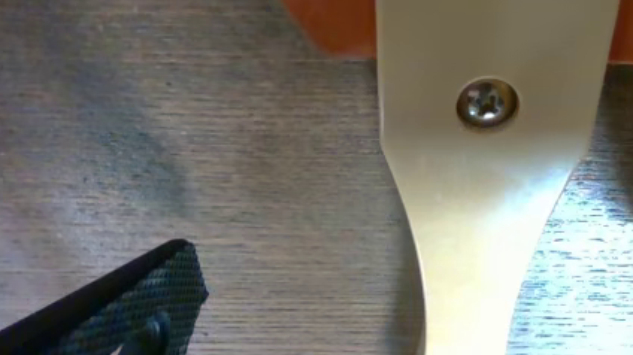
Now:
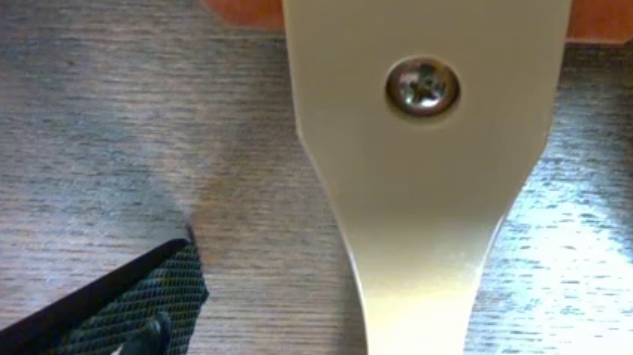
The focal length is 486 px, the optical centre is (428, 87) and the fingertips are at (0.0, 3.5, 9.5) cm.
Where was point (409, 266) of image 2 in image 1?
[465, 259]
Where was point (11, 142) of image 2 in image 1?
[109, 153]
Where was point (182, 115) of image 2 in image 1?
[263, 128]
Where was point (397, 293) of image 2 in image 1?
[454, 283]
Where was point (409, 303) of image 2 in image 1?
[464, 292]
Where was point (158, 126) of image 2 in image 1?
[241, 137]
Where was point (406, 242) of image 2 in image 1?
[464, 238]
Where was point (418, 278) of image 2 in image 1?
[472, 269]
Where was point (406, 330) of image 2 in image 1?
[460, 320]
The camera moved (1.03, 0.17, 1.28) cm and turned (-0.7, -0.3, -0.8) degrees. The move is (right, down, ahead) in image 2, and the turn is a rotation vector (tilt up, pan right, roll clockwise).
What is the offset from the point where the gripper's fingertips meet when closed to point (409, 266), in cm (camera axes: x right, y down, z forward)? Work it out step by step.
Match in image 1: (465, 259)
Lens distortion: small
Corrected for the turn = (465, 259) rotated by (0.7, 0.3, 0.8) degrees = (465, 253)
Disparity in x = 465 - 409 = 56 px
Pixels from centre = 465 - 428 = 37 px
Depth = (focal length · move right - pixels from centre · move ahead) / disparity = (486 · 1.03 - 37 · 1.28) / 56 = (500.58 - 47.36) / 56 = 453.22 / 56 = 8.1 cm
Right of the camera = (x - centre x) · depth / focal length = (409 - 428) · 8.1 / 486 = -0.3 cm
Down from the camera = (y - centre y) · depth / focal length = (266 - 87) · 8.1 / 486 = 3.0 cm
From the fingertips = (right, down, depth) - fingertips = (-0.3, 3.0, 8.1) - (0.0, 3.5, 9.5) = (-0.3, -0.5, -1.4) cm
Is that point where the fingertips would close? maybe
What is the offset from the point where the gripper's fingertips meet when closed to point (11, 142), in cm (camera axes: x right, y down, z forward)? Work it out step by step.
Match in image 1: (109, 153)
Lens distortion: small
Corrected for the turn = (109, 153) rotated by (0.7, 0.3, 0.8) degrees = (112, 142)
Disparity in x = 112 - 11 = 101 px
Pixels from centre = 112 - 428 = -316 px
Depth = (focal length · move right - pixels from centre · move ahead) / disparity = (486 · 1.03 - (-316) · 1.28) / 101 = (500.58 - (-404.48)) / 101 = 905.06 / 101 = 9.0 cm
Right of the camera = (x - centre x) · depth / focal length = (11 - 428) · 9.0 / 486 = -7.7 cm
Down from the camera = (y - centre y) · depth / focal length = (142 - 87) · 9.0 / 486 = 1.0 cm
From the fingertips = (right, down, depth) - fingertips = (-7.7, 1.0, 9.0) - (0.0, 3.5, 9.5) = (-7.7, -2.5, -0.5) cm
Is that point where the fingertips would close? no
